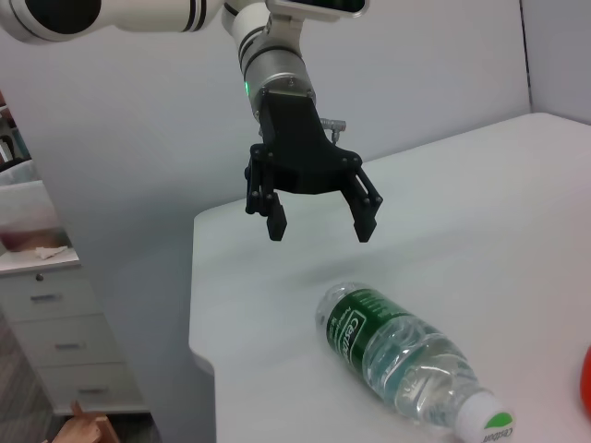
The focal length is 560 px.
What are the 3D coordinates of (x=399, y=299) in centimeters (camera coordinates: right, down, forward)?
(9.3, 7.3, 53.2)

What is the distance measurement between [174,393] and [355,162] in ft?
2.549

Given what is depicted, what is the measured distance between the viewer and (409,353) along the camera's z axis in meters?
0.366

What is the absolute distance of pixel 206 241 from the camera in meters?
0.792

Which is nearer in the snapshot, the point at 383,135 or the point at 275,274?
the point at 275,274

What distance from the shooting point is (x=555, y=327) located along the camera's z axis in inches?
17.40

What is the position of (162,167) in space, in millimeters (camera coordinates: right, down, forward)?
(-221, -88, 887)

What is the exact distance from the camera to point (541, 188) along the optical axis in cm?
68.1

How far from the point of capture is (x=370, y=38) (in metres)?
0.879

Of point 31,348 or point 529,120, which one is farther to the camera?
point 31,348

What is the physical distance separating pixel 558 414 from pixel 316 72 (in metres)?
0.645

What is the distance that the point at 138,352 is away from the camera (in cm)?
101.5

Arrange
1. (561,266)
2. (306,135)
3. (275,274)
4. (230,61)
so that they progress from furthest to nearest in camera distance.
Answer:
(230,61) > (275,274) > (561,266) > (306,135)

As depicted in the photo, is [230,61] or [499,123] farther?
[499,123]

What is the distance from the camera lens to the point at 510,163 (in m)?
0.782

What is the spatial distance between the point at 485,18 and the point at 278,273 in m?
0.569

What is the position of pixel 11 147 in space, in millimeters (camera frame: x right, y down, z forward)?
(-1026, -268, 1999)

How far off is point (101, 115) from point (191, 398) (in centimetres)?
55.1

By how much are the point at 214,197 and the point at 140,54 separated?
24.5 cm

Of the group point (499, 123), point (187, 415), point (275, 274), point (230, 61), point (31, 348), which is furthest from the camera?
point (31, 348)

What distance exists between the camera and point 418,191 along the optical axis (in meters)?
0.770

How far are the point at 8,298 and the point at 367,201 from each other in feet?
5.187

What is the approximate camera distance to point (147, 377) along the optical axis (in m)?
1.040
